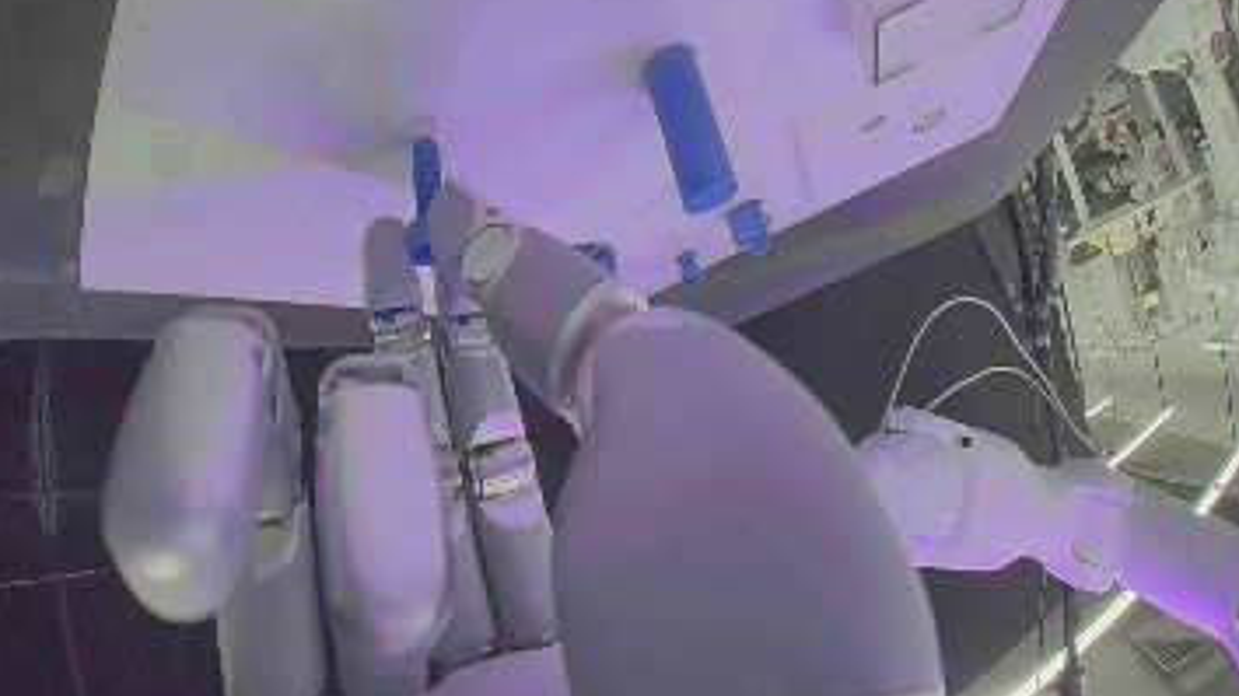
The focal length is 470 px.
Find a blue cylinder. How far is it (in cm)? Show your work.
Pixel: (687, 124)
Endpoints: (665, 47), (714, 207)
Apparent size = √((714 - 665)² + (207 - 47)²) = 167 px
Physical size ≈ 4.2 cm
Distance = focal length · physical size / apparent size = 470 · 4.2 / 167 = 11.8 cm
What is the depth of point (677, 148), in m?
0.122
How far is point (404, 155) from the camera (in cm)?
15.1
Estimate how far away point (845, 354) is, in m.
0.705
